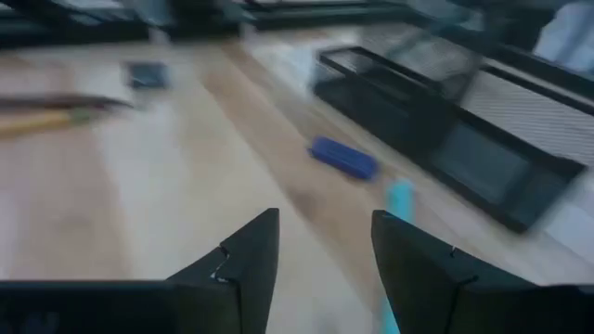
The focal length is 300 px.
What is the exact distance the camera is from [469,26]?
0.776 feet

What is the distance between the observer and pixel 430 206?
191mm

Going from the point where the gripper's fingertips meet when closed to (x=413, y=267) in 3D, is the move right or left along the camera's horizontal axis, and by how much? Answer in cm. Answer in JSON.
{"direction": "right", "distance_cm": 1.9}

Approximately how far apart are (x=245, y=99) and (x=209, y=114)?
0.038 meters

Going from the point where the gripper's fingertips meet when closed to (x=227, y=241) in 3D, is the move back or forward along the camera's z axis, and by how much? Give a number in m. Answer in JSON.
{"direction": "back", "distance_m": 0.032}

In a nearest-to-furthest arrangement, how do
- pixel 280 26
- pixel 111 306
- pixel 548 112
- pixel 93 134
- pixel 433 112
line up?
pixel 111 306 → pixel 93 134 → pixel 433 112 → pixel 548 112 → pixel 280 26

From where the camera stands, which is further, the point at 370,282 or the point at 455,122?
the point at 455,122

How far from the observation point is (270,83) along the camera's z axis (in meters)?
0.291

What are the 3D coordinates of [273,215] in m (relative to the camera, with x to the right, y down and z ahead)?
(-0.008, 0.015, 0.098)

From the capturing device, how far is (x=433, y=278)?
6.7 centimetres

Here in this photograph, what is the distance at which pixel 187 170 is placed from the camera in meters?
0.191

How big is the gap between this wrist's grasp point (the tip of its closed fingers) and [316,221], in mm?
64

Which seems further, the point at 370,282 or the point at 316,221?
the point at 316,221

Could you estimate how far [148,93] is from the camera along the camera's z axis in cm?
25.4

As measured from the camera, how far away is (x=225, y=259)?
0.068 metres

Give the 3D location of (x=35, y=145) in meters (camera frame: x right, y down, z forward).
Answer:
(-0.169, -0.015, 0.192)

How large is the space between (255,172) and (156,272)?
8.3 cm

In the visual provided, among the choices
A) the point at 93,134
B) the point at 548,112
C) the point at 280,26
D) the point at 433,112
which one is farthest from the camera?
the point at 280,26

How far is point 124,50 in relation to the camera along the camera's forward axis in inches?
12.25

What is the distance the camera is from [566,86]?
1.193 ft

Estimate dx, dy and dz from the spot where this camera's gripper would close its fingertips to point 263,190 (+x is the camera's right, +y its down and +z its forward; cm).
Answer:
(-3.2, -0.5, 7.6)

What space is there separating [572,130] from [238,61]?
0.339 m

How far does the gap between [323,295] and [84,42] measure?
0.345m

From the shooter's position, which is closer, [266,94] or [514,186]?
[514,186]

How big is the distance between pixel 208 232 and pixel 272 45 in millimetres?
278

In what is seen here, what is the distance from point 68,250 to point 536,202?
0.274 meters

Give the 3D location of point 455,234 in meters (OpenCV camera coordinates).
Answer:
(0.093, 0.039, 0.176)
